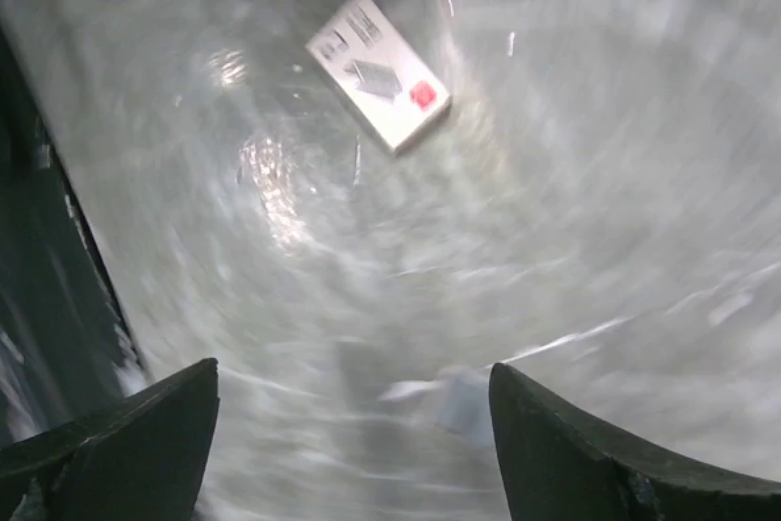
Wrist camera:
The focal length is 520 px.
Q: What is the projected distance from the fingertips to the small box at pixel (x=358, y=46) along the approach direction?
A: Roughly 12.6cm
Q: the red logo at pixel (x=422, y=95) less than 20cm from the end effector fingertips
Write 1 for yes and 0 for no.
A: 1
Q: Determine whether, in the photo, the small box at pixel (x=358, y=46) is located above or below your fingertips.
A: Above
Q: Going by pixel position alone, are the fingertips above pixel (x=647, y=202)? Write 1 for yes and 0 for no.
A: 0
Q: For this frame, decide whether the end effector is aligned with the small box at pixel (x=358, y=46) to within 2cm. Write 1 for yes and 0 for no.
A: 0
